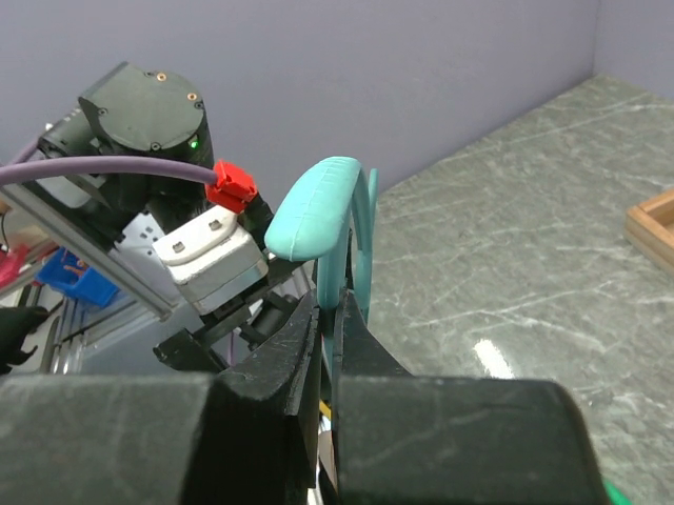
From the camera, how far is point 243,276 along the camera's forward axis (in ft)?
0.671

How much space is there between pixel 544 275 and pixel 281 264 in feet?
1.497

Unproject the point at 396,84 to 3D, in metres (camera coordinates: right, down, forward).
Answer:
(0.091, -0.292, 0.726)

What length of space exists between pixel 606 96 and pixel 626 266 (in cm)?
40.1

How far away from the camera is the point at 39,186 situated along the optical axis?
0.436 meters

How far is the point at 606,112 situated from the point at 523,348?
1.638 feet

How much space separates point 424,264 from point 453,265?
0.047m

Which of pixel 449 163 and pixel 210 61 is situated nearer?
pixel 210 61

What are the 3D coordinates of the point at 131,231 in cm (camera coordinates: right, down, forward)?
(-26.6, -2.3, 51.1)

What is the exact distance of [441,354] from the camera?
57.2 centimetres

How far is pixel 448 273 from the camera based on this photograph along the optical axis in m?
0.654

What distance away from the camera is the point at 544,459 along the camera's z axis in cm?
3.0

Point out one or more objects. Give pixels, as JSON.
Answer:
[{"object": "teal hanger", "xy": [315, 205]}]

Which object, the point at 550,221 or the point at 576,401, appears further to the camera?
the point at 550,221

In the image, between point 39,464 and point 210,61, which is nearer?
point 39,464

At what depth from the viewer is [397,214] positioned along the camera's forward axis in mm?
781

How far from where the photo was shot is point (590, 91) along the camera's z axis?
79.8cm

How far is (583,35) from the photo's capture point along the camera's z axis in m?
0.783
